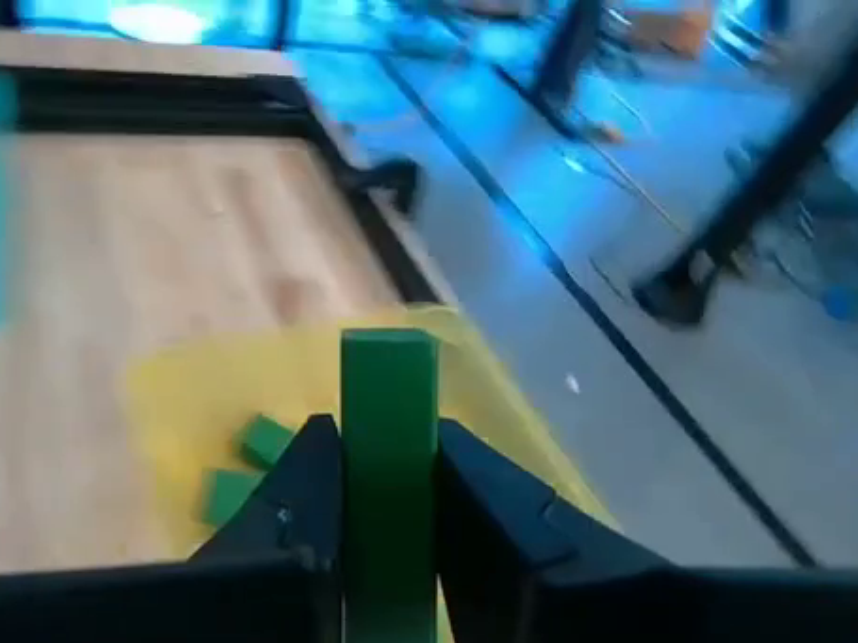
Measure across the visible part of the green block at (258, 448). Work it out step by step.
Physical size ≈ 2.6 cm
Endpoints: (248, 463), (277, 421)
Size in pixels = √((277 − 248)² + (463 − 421)²) = 51 px
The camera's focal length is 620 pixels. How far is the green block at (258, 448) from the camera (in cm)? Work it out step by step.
Depth = focal length × physical size / size in pixels = 620 × 2.6 / 51 = 31.6 cm
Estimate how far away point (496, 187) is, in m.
2.51
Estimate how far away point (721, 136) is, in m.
3.37
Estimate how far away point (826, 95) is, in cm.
160.0
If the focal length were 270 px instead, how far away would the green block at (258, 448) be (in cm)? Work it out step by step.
Depth = focal length × physical size / size in pixels = 270 × 2.6 / 51 = 13.8 cm
